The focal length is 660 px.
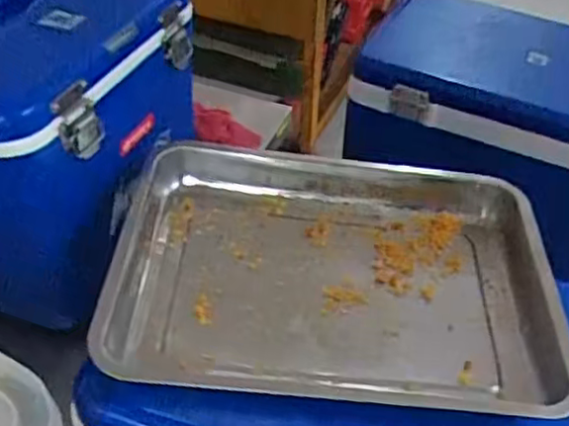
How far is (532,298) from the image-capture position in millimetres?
626

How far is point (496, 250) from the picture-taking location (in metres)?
0.669

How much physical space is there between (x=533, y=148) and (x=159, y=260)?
0.555 metres

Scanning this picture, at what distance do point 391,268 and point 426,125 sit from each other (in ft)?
1.229

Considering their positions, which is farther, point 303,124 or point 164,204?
point 303,124

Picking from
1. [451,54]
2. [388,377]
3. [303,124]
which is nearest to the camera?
[388,377]

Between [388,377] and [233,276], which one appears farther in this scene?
[233,276]

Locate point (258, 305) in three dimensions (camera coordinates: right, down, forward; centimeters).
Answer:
(-2.3, 8.5, 59.8)

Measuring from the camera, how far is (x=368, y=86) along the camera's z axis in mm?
949

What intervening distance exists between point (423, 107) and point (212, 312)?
49.6cm

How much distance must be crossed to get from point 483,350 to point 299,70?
1369 mm

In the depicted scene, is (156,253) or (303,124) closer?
(156,253)

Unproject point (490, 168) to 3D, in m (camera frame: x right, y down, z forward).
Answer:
(0.300, -0.065, 0.952)

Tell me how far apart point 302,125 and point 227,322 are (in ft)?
4.742

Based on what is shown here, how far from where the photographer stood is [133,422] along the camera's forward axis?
0.519 metres

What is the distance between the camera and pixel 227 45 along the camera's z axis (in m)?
1.807

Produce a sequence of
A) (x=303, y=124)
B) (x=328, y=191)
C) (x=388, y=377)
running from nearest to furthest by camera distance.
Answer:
(x=388, y=377)
(x=328, y=191)
(x=303, y=124)

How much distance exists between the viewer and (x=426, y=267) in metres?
0.653

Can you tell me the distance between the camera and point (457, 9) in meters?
1.116

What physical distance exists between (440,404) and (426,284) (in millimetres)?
171

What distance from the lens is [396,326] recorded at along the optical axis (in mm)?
592

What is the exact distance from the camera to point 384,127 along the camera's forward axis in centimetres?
100.8

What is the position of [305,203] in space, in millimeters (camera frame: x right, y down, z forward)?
(22, -10, 691)
